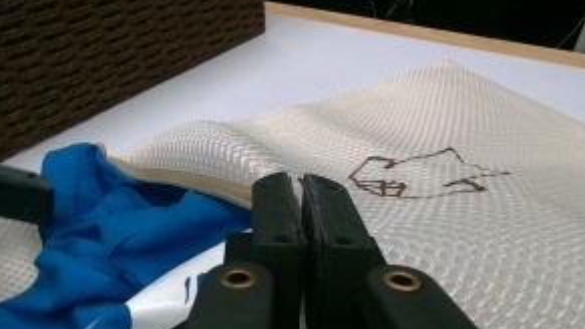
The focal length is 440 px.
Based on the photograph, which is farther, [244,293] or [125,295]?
[125,295]

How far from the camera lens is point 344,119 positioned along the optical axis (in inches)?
12.62

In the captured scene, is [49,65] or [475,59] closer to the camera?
[49,65]

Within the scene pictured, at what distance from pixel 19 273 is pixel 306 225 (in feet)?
0.509

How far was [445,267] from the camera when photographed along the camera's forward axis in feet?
0.474

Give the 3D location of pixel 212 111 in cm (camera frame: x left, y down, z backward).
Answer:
(6.9, -4.5, -37.3)

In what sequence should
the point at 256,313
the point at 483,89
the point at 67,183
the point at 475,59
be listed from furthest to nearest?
the point at 475,59, the point at 483,89, the point at 67,183, the point at 256,313

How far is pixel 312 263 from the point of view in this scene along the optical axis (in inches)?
3.34

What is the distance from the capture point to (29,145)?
0.336 m

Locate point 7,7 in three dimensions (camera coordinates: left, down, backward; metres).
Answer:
(0.199, -0.110, -0.296)

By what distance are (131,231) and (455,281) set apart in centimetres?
12.6

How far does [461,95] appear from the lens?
348mm

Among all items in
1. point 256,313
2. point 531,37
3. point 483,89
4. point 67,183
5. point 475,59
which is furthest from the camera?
point 531,37

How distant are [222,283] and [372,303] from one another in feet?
0.080

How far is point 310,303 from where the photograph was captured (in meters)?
0.084

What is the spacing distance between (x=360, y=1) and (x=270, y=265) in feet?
5.657

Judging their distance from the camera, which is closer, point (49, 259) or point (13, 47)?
point (49, 259)

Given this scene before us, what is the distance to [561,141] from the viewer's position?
299 mm

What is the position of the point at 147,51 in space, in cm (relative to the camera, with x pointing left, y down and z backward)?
(13.2, -10.3, -39.6)

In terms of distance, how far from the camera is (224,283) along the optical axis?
71mm

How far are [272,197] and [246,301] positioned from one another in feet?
0.126

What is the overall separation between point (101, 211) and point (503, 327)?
178 mm

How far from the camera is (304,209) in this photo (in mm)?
106
